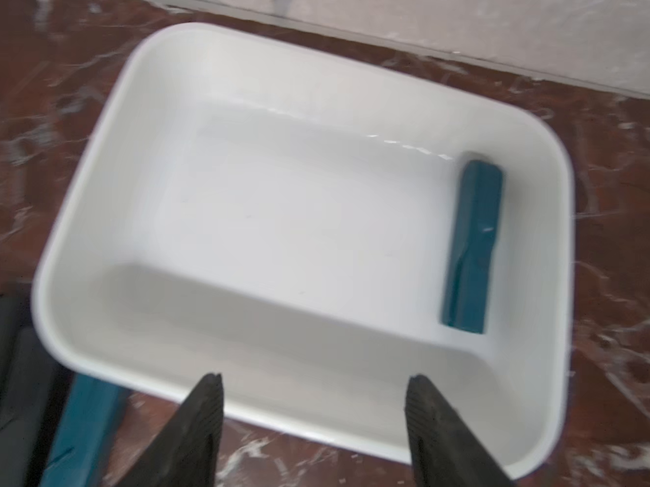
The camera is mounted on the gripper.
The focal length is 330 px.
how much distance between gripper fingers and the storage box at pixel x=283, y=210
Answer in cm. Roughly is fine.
22 centimetres in a straight line.
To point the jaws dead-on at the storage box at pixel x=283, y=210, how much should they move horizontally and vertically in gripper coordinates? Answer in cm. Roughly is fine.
Move 3 centimetres to the left and 5 centimetres down.
